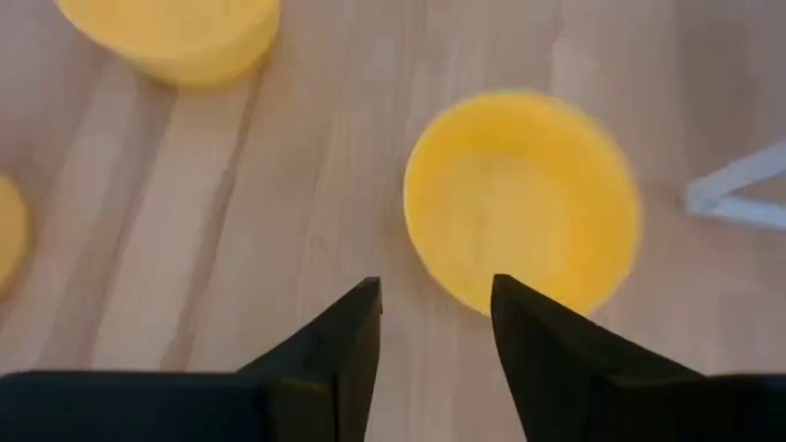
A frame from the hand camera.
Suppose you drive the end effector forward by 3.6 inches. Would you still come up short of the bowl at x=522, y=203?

yes

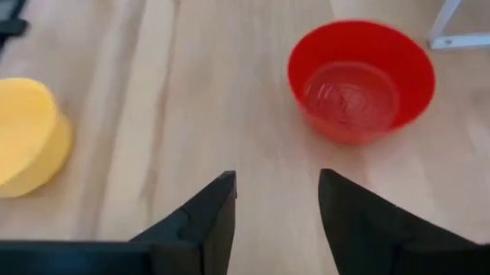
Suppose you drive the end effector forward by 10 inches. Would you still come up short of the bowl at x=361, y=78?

no

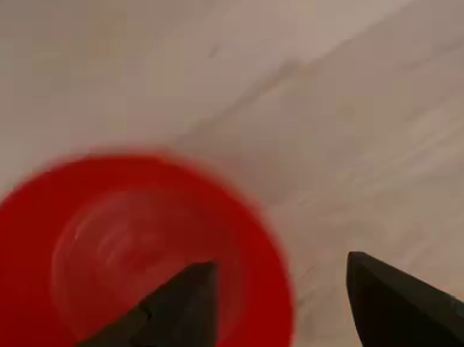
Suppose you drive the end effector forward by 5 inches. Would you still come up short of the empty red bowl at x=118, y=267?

no

